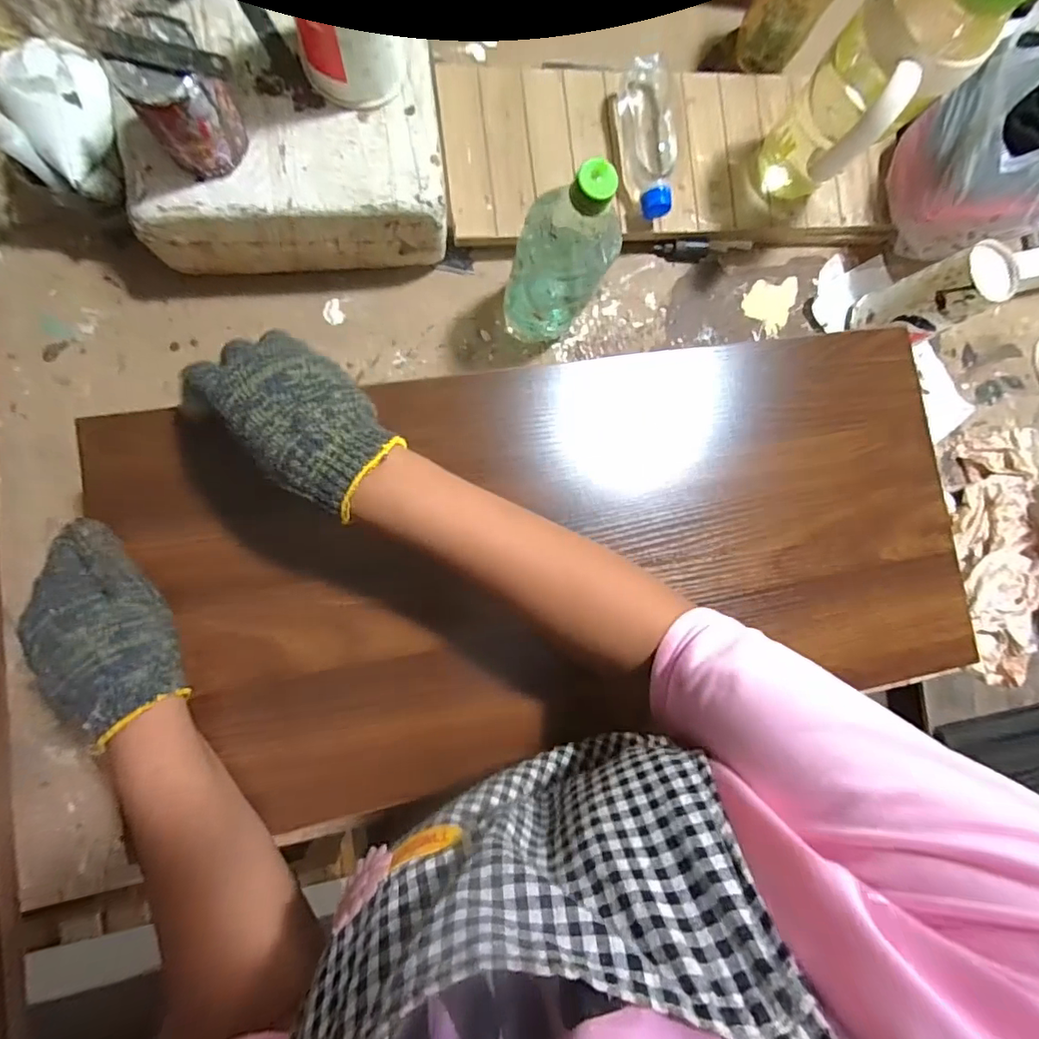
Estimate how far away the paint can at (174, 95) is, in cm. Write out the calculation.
Edges: (124, 19), (241, 163)
True size ≈ 13.7 cm
Size in pixels = √((241 - 124)² + (163 - 19)²) = 186 px
Focal length ≈ 500 px
Depth = focal length · true size / size in pixels = 500 · 13.7 / 186 = 36.8 cm
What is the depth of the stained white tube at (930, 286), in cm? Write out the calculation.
Edges: (851, 330), (1036, 249)
True size ≈ 21.7 cm
Size in pixels = √((1036 - 851)² + (330 - 249)²) = 202 px
Depth = focal length · true size / size in pixels = 500 · 21.7 / 202 = 53.7 cm
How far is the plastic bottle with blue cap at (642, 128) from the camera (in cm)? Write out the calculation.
Edges: (642, 56), (653, 222)
True size ≈ 17.3 cm
Size in pixels = √((653 - 642)² + (222 - 56)²) = 166 px
Depth = focal length · true size / size in pixels = 500 · 17.3 / 166 = 52.1 cm
